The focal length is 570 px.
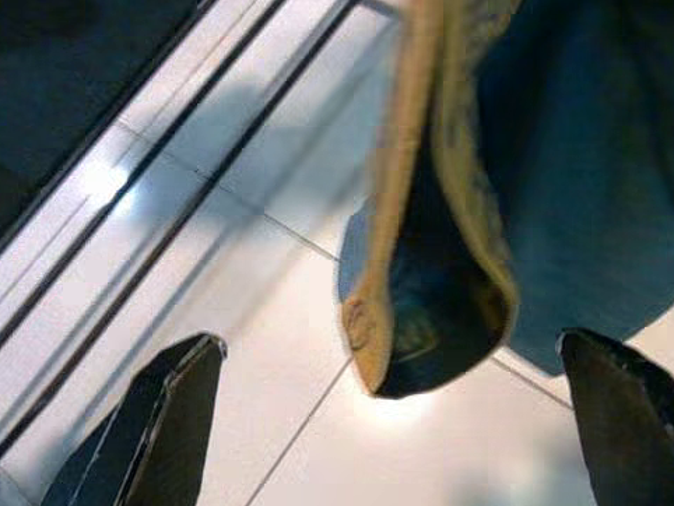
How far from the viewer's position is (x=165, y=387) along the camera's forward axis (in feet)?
0.278

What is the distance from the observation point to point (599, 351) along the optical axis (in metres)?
0.098

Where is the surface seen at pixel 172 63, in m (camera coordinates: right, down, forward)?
(-0.275, -0.318, 0.985)

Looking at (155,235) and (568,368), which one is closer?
(568,368)

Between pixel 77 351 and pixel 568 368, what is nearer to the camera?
pixel 568 368

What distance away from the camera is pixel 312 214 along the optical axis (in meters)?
0.861

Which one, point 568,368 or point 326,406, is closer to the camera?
point 568,368

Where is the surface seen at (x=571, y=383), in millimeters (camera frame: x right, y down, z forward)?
(46, 26, 109)

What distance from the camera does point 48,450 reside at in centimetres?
79.5

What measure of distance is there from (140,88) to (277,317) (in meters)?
0.468

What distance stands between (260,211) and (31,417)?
438mm

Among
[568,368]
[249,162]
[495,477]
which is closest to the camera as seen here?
[568,368]

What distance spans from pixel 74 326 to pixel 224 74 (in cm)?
46.0

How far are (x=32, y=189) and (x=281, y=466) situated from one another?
23.67 inches

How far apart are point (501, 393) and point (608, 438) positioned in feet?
2.268

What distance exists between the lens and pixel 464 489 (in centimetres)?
70.4

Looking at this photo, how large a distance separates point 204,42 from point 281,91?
0.577 feet

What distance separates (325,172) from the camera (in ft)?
2.883

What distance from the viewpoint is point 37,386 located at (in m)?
0.828

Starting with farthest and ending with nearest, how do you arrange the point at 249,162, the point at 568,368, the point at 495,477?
the point at 249,162 > the point at 495,477 > the point at 568,368

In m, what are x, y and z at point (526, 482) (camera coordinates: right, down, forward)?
(0.238, 0.288, 0.693)

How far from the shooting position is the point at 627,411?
0.085m

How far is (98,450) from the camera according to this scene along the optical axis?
0.248ft
